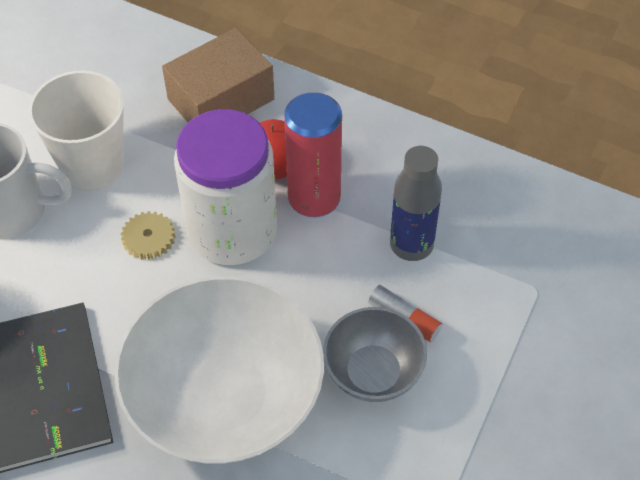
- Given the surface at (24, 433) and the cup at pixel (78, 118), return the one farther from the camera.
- The cup at pixel (78, 118).
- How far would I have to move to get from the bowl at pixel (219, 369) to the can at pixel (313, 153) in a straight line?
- 21.5 cm.
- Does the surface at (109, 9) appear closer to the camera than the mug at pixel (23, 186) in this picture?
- Nope.
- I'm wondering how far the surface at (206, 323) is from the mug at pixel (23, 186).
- 22.1 cm.
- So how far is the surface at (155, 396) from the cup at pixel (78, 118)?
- 31.8 cm.
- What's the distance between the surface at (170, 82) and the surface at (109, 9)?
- 17.4 cm.
